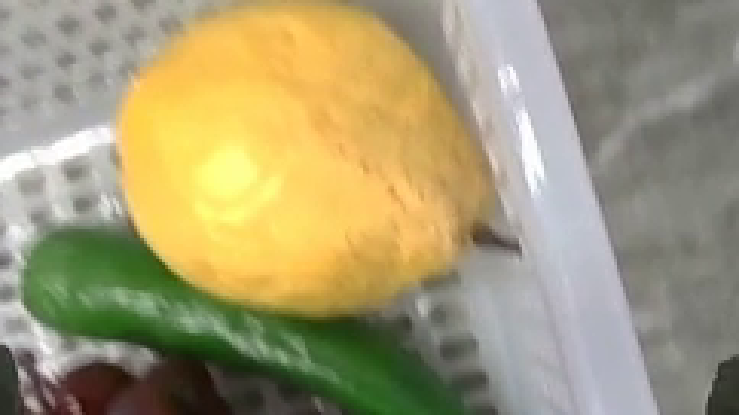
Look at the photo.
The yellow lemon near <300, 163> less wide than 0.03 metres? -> No
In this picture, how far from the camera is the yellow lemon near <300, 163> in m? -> Around 0.248 metres.
